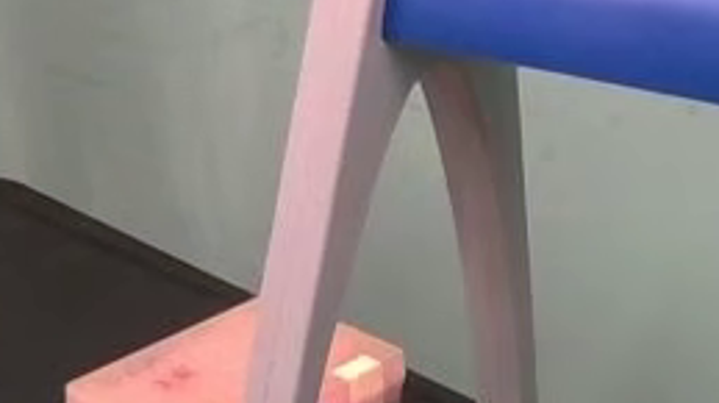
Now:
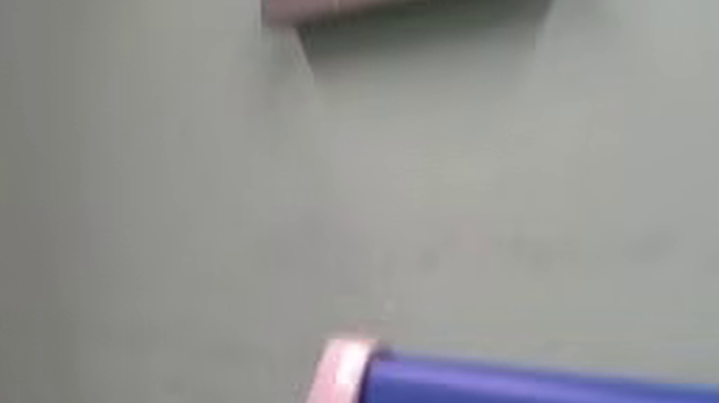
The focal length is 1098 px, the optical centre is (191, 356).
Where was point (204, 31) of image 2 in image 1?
out of view
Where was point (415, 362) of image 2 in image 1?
out of view
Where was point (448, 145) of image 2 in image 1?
out of view
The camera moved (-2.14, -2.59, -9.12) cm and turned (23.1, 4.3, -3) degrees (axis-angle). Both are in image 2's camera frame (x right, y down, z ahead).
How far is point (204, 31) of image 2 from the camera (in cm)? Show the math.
Same point in image 1: out of view, so can't triangulate
Depth by eye: about 101.1 cm
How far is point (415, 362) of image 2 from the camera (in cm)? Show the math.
Same point in image 1: out of view, so can't triangulate
Depth by eye: about 38.5 cm
